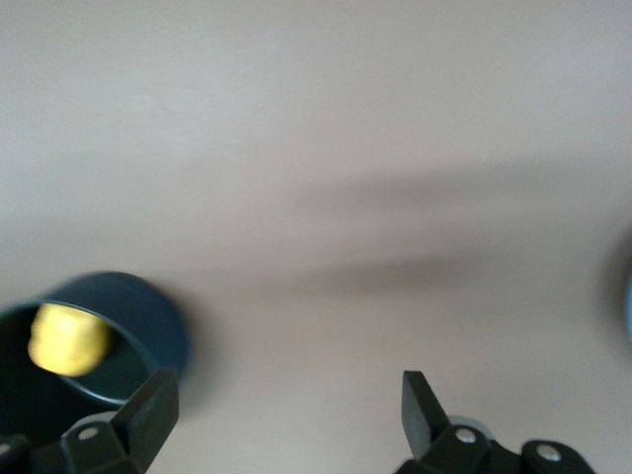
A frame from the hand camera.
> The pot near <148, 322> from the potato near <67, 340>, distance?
0.07 m.
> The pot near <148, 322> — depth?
0.33 m.
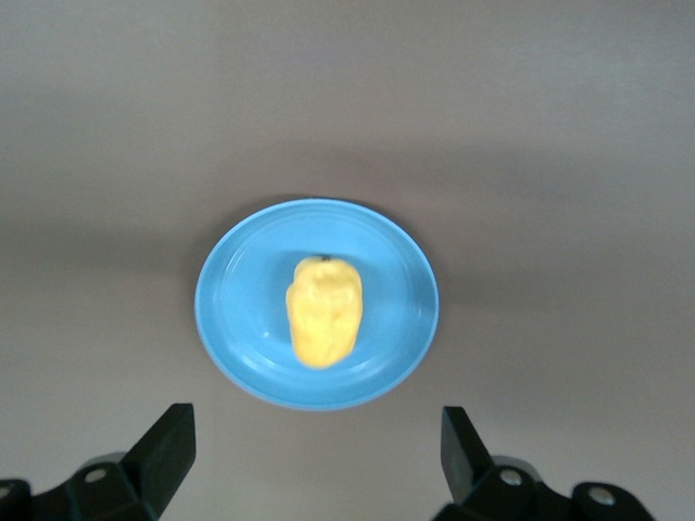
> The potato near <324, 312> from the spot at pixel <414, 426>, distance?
0.19 m.
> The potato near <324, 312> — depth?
0.31 m.
